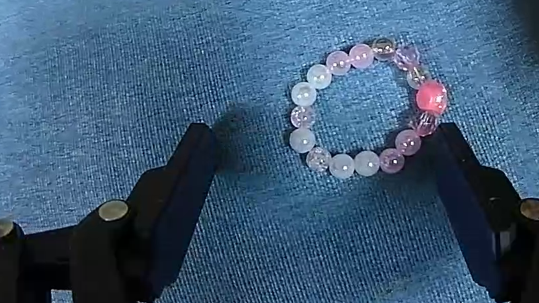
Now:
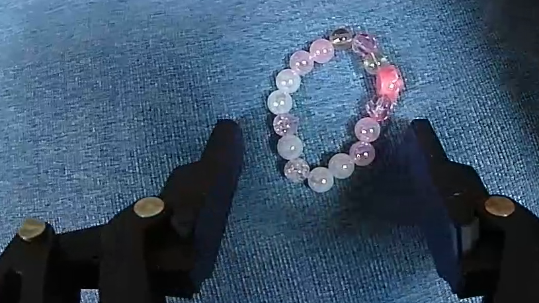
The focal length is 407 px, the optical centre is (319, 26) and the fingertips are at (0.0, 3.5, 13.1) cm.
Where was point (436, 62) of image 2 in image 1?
[417, 24]
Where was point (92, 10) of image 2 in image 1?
out of view
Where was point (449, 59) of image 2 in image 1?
[430, 21]
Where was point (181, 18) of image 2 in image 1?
out of view
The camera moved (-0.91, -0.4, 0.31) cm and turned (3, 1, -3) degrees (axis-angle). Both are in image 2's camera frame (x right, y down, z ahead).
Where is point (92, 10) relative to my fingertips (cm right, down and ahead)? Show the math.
Same point in image 1: out of view, so can't triangulate
Estimated depth ≈ 14.8 cm
Right of the camera ≈ -9.3 cm
Down from the camera ≈ -0.6 cm
From the fingertips = (right, down, depth) - fingertips = (-9.3, -0.6, 14.8) - (0.0, 3.5, 13.1) = (-9.3, -4.1, 1.7) cm
Between the fingers? no
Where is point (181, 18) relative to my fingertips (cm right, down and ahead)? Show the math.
Same point in image 1: out of view, so can't triangulate
Estimated depth ≈ 14.6 cm
Right of the camera ≈ -5.2 cm
Down from the camera ≈ -0.3 cm
From the fingertips = (right, down, depth) - fingertips = (-5.2, -0.3, 14.6) - (0.0, 3.5, 13.1) = (-5.2, -3.8, 1.5) cm
Between the fingers? no
